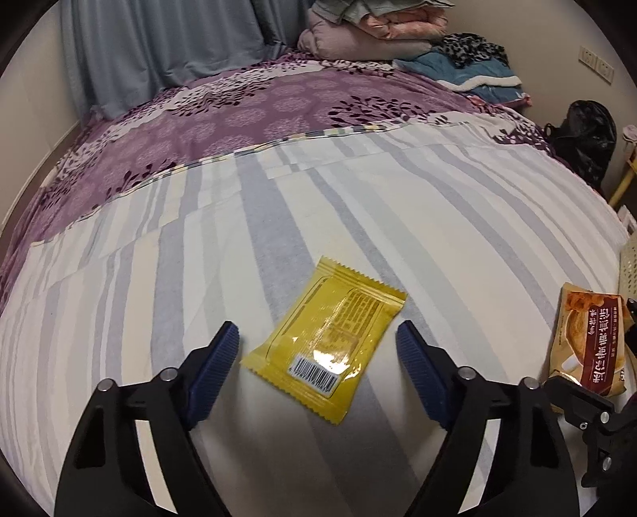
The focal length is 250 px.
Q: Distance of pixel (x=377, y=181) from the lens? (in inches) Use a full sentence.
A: Pixel (x=377, y=181) sits 8.2in from the camera.
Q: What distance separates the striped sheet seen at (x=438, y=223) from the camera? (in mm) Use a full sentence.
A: The distance from the camera to the striped sheet seen at (x=438, y=223) is 169mm.
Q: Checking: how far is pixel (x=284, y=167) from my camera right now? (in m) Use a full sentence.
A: Relative to the camera, pixel (x=284, y=167) sits at a depth of 0.318m.
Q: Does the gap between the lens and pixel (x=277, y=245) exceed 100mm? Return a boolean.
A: True
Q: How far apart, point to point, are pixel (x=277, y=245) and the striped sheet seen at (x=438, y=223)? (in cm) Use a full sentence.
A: The distance from pixel (x=277, y=245) to the striped sheet seen at (x=438, y=223) is 12.0cm.
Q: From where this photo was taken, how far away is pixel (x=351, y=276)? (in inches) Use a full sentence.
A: The camera is separated from pixel (x=351, y=276) by 5.5in.
